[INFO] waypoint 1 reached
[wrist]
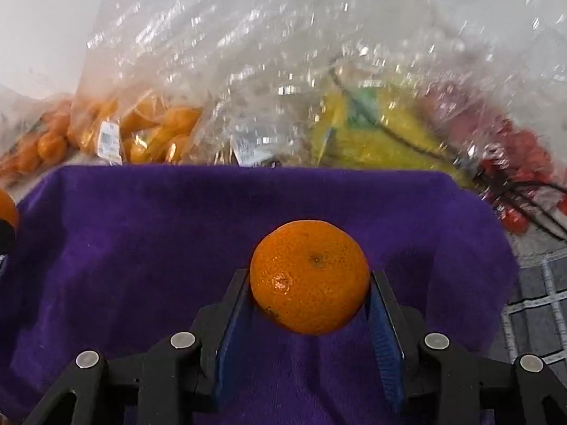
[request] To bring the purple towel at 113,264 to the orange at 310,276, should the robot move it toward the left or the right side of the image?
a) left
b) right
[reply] b) right
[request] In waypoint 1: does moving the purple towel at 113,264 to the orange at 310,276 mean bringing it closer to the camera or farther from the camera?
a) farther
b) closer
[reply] b) closer
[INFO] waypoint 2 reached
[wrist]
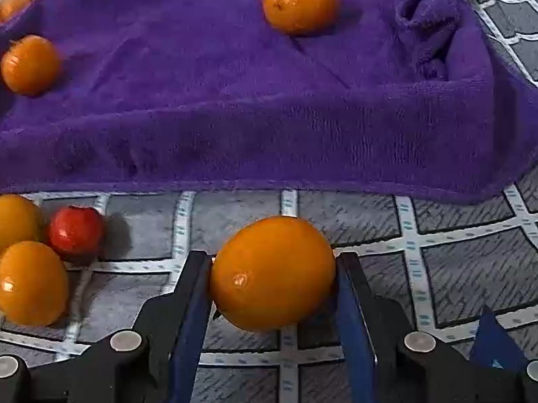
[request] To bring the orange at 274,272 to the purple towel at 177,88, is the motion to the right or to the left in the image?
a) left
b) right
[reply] a) left
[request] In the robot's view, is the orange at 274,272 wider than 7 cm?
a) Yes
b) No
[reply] b) No
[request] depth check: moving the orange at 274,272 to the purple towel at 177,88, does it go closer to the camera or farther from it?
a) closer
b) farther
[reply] b) farther
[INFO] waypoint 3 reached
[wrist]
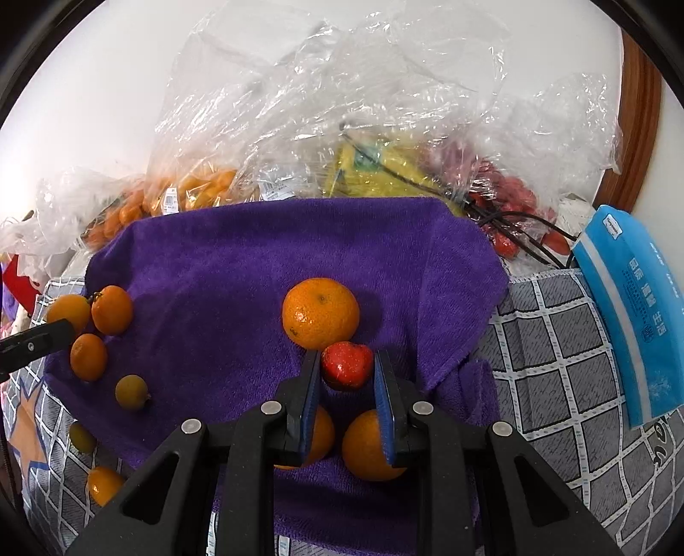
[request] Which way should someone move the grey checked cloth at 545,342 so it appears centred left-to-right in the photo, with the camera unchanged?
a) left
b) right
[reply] a) left
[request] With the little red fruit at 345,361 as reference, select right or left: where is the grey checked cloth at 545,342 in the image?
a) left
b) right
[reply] b) right
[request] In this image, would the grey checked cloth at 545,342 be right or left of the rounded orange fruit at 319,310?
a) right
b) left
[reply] a) right
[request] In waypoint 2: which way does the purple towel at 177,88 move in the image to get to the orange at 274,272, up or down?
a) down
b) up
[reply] a) down
